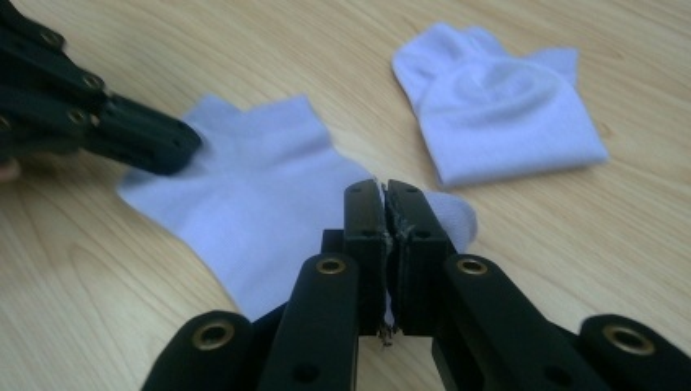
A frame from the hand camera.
> Would you need to subtract from the smooth toe fabric @ (499,109)'s x-coordinate to reach the centre's x?
yes
> To blur out the round metal grommet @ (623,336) for privacy, which half of the image should I blur, right or left?
right
> Turning the camera which way, left or right, would fail to move the smooth toe fabric @ (499,109) toward the centre of the frame?
left
